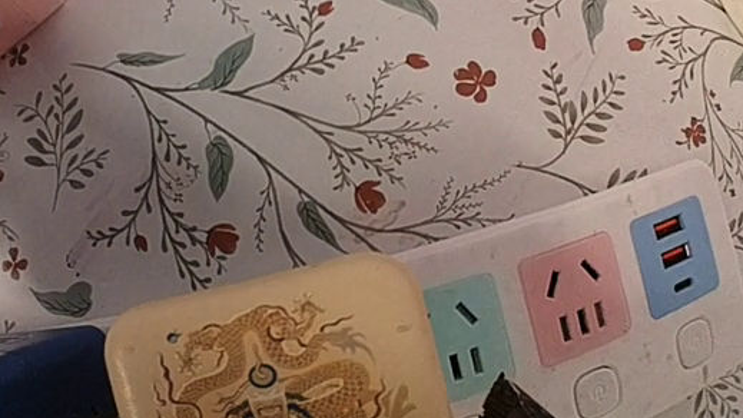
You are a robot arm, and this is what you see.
If you number the objects in this photo along a horizontal line so that the cream plug at [279, 394] gets a smaller number than the white power strip at [697, 350], do you start counting from the right or left?
left

Split the photo with one vertical cut so the cream plug at [279, 394] and the white power strip at [697, 350] land in different parts: is the white power strip at [697, 350] in the left or right part?
right

